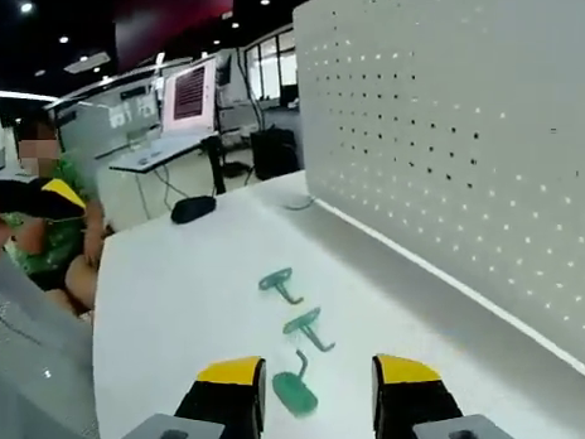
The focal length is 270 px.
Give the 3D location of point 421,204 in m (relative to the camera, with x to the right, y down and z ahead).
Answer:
(0.153, -0.019, 0.291)

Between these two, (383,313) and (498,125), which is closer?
(498,125)

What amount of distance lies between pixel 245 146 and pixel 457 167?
449.6cm

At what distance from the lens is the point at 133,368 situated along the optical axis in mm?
215

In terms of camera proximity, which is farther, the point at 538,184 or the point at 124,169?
the point at 124,169

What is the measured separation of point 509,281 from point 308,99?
0.402 metres

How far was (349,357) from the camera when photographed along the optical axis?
8.57 inches

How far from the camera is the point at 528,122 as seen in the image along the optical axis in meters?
0.146

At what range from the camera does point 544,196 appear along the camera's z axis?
15.2 cm

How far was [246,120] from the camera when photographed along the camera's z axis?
4.926 metres

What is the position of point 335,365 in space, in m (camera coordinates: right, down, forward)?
(0.037, 0.131, 0.213)

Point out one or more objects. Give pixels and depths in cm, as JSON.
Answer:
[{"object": "perforated white mounting plate", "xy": [516, 135], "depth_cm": 16.2}, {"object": "hook", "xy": [295, 391], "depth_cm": 18.8}, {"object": "white tabletop", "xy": [188, 288], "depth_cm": 32.9}]

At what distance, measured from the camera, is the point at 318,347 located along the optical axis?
0.232 metres

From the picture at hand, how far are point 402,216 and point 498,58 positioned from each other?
0.749ft

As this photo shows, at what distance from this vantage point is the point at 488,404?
0.452 feet

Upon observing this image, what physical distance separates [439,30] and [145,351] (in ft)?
1.491

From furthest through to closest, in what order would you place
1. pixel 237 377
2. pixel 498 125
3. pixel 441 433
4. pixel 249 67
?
pixel 249 67 → pixel 498 125 → pixel 237 377 → pixel 441 433

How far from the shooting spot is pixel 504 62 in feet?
0.468
